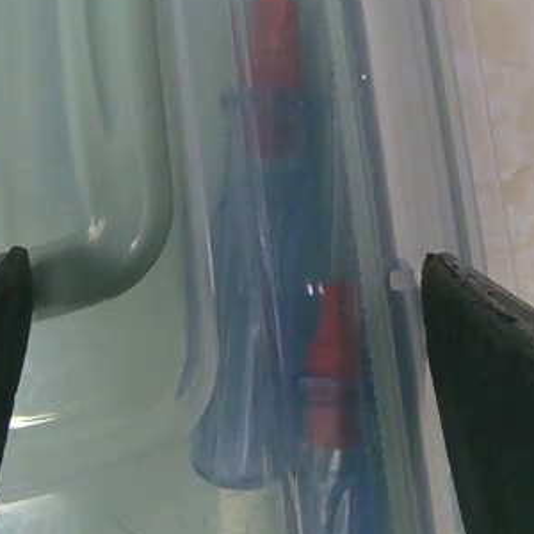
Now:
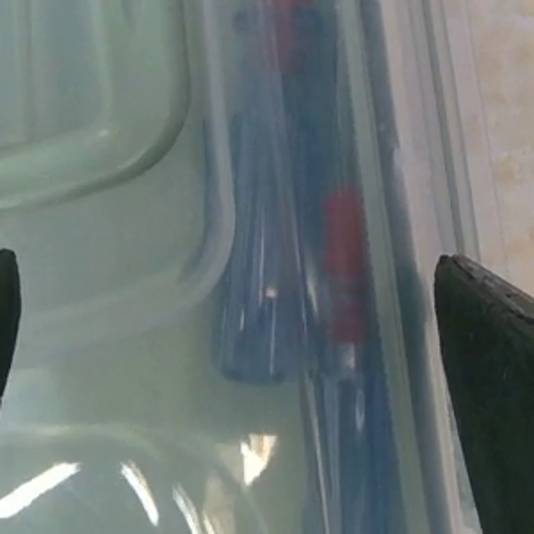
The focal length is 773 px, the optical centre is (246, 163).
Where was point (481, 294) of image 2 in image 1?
on the gripper
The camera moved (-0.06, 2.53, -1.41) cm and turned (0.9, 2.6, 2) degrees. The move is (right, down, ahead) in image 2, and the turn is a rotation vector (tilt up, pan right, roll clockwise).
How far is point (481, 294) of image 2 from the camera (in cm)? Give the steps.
Same point in image 1: it moves with the camera, so can't triangulate
Depth by eye ≈ 12.2 cm
